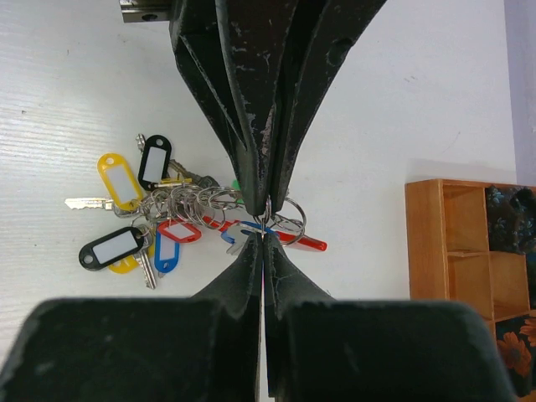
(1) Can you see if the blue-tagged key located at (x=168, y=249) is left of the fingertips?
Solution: Yes.
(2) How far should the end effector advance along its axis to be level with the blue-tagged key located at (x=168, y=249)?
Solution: 60 mm.
